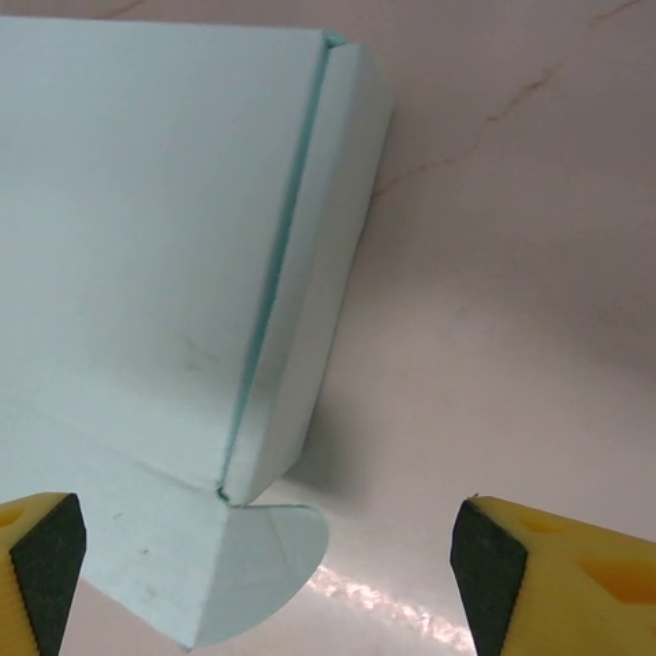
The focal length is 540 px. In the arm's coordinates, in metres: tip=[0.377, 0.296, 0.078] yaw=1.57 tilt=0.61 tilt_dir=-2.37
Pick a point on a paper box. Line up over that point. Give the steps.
Paper box: at (125, 204)
Going straight down, the gripper lands at: (366, 440)
Offset right in the image ≈ -0.048 m
Offset up in the image ≈ 0.062 m
Image right, in the arm's axes = (cos(yaw), sin(yaw)) = (cos(1.57), sin(1.57)) = (0.001, 1.000)
Image up, in the arm's axes = (-sin(yaw), cos(yaw)) = (-1.000, 0.001)
Move = offset right * image right + offset up * image up = -0.048 * (0.001, 1.000) + 0.062 * (-1.000, 0.001) = (-0.062, -0.048) m
New position = tip + move = (0.377, 0.296) + (-0.062, -0.048) = (0.315, 0.248) m
Length of the move = sqrt((-0.062)^2 + (-0.048)^2) = 0.078 m
Lined up before the move (within 0.02 m)? 0.078 >= 0.02, so no
